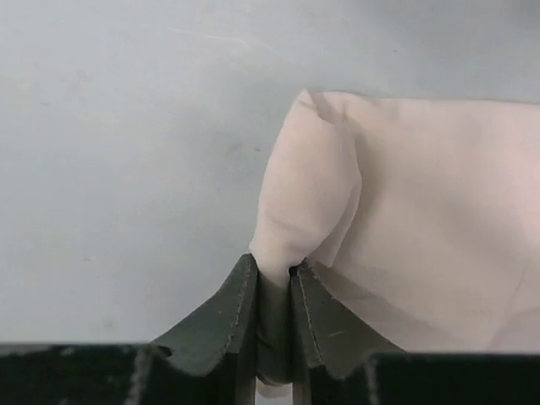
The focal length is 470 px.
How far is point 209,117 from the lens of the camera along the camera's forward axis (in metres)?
0.149

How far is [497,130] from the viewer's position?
0.150 metres

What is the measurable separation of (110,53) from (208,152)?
4.2cm

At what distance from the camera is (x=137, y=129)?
0.489 feet

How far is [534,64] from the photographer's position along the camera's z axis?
14.9 cm

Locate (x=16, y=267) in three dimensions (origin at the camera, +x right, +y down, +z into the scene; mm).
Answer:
(-84, 22, 156)

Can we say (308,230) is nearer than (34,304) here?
Yes

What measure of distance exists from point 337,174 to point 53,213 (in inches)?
3.62

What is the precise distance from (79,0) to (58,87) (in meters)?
0.026

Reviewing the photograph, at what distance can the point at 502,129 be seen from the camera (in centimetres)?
15.0

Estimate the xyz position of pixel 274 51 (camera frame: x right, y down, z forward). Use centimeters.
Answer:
(0.2, -4.7, 14.6)

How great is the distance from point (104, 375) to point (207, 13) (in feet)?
0.427

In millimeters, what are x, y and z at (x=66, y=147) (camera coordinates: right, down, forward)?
(-64, -17, 149)

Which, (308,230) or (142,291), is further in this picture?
(142,291)

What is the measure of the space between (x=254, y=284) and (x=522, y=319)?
4.09 inches

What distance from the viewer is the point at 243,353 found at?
0.081 meters

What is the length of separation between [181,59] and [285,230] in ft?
0.203

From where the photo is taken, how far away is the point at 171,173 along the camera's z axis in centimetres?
15.2

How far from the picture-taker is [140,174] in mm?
152

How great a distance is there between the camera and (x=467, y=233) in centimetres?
15.3
